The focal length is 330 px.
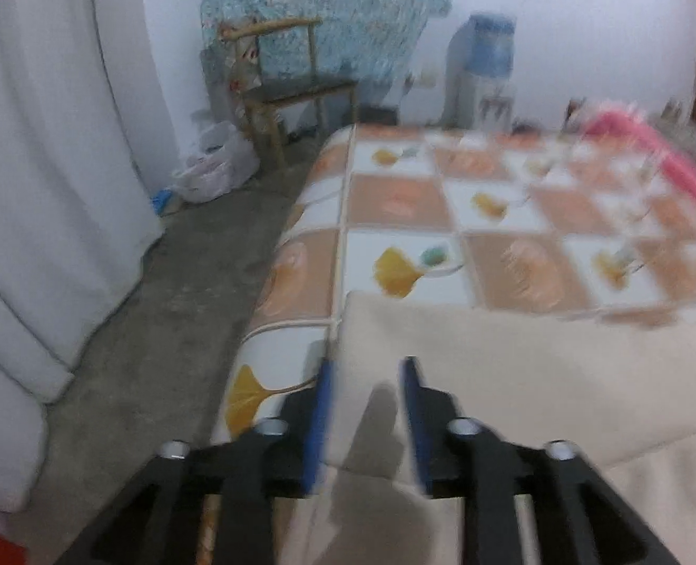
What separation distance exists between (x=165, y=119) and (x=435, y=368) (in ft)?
5.13

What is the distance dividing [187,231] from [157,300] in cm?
35.9

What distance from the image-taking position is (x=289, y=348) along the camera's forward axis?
0.670 feet

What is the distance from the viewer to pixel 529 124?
159.2 cm

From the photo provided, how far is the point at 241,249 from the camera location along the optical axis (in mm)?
1071

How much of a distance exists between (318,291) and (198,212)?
125.2cm

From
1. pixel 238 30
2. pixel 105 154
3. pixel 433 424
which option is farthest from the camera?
pixel 238 30

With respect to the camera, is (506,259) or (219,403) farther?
(219,403)

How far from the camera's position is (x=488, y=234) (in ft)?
0.91

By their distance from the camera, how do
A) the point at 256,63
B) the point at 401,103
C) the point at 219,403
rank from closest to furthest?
the point at 219,403
the point at 256,63
the point at 401,103

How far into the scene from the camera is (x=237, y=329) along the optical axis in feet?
2.76

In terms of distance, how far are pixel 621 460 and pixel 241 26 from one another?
1.89m

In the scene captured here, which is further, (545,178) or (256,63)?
(256,63)

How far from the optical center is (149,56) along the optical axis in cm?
94.0

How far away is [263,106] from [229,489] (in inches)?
49.59

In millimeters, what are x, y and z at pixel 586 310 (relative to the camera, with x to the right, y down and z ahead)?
(187, 21, 204)

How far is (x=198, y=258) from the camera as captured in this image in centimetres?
106.3

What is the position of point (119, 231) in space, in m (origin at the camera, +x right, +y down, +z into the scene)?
(-0.793, -0.177, 0.911)

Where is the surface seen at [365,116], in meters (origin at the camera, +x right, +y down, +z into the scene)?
(0.079, -0.819, 1.452)

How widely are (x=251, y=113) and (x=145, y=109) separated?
52.2cm

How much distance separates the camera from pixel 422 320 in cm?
15.6

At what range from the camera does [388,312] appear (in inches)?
6.29

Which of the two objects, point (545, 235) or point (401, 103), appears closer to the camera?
point (545, 235)
